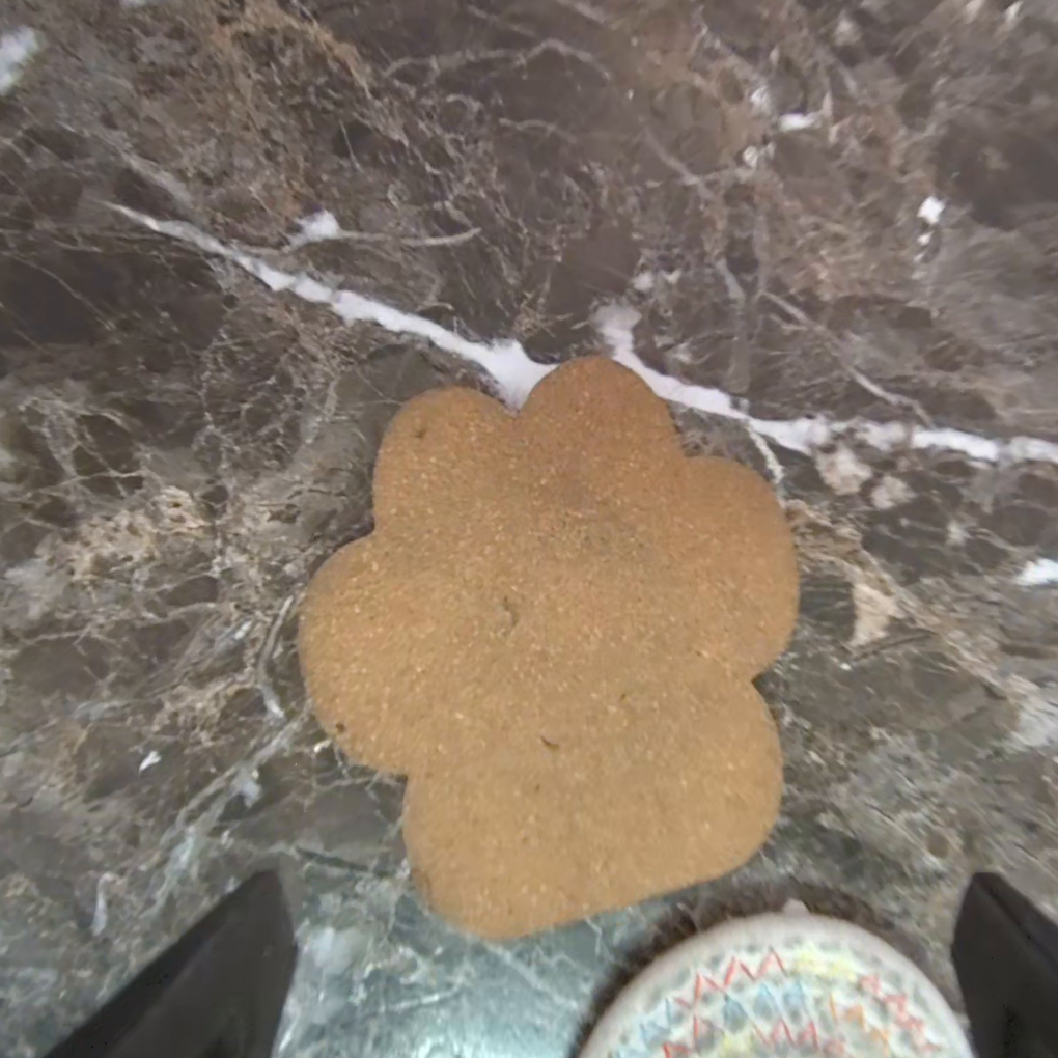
- I need the width of the tan flower-shaped coaster @ (550,625). Use centimetres. Number only.
= 11.6
